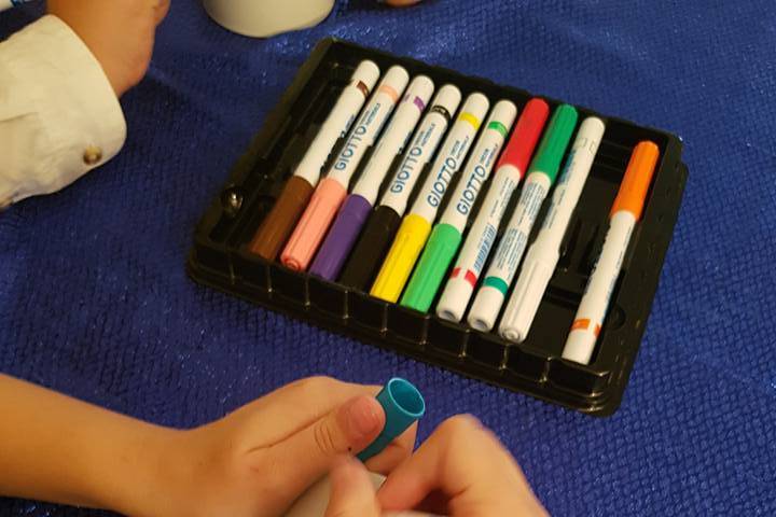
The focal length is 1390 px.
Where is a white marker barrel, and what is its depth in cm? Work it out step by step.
Location: (551, 235)
Opposite edges: (510, 338), (596, 119)
Size in the image = √((596 − 510)² + (338 − 119)²) = 235 px
Actual size ≈ 11.4 cm
Depth = focal length × actual size ÷ size in the image = 1390 × 11.4 ÷ 235 = 67.4 cm
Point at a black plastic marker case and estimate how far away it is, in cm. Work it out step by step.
Location: (433, 332)
Opposite edges: (222, 190), (653, 297)
Size in the image = √((653 − 222)² + (297 − 190)²) = 444 px
Actual size ≈ 21.4 cm
Depth = focal length × actual size ÷ size in the image = 1390 × 21.4 ÷ 444 = 67.0 cm
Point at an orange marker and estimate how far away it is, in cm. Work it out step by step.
Location: (612, 253)
Opposite edges: (576, 361), (649, 143)
Size in the image = √((649 − 576)² + (361 − 143)²) = 230 px
Actual size ≈ 11.1 cm
Depth = focal length × actual size ÷ size in the image = 1390 × 11.1 ÷ 230 = 67.1 cm
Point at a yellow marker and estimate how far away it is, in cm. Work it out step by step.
Location: (428, 203)
Opposite edges: (380, 297), (482, 95)
Size in the image = √((482 − 380)² + (297 − 95)²) = 226 px
Actual size ≈ 11.2 cm
Depth = focal length × actual size ÷ size in the image = 1390 × 11.2 ÷ 226 = 68.9 cm
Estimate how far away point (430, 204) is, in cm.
68.6
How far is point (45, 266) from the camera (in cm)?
67.7
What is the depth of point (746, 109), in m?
0.78
